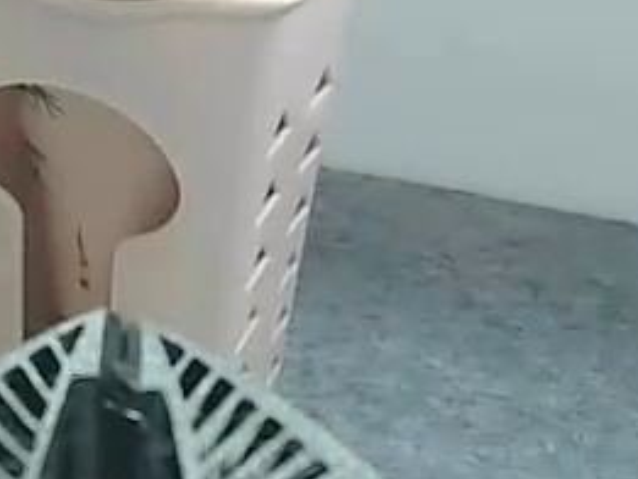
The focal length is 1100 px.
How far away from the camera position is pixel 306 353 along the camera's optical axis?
37.4 cm

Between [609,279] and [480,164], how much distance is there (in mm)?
75

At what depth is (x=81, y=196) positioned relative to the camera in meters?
0.228

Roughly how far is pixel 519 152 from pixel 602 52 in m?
0.055

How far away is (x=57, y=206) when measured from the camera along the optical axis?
0.761 ft

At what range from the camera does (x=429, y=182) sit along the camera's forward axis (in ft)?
1.620

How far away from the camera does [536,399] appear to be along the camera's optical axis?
374 mm

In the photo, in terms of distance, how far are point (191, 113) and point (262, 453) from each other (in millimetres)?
109

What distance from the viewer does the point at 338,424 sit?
34.7cm

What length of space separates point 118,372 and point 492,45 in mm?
361

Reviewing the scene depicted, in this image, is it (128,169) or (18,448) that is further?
(128,169)

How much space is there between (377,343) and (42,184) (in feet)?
0.588

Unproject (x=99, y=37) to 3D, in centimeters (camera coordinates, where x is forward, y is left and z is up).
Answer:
(19.9, 4.1, 3.7)

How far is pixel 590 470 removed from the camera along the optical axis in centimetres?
34.9

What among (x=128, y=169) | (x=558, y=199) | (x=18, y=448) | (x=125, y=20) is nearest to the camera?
(x=18, y=448)

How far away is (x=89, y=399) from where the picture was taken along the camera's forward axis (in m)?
0.119

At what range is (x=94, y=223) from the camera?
0.754ft

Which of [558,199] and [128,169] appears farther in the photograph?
[558,199]

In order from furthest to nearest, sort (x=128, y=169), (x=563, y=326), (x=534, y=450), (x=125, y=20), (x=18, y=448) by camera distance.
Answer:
(x=563, y=326), (x=534, y=450), (x=128, y=169), (x=125, y=20), (x=18, y=448)

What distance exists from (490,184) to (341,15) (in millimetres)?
266

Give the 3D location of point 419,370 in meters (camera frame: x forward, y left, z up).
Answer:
(0.377, -0.033, -0.043)

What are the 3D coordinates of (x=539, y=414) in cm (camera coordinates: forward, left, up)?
(36.8, -6.9, -5.5)

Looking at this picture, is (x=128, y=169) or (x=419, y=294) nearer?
(x=128, y=169)
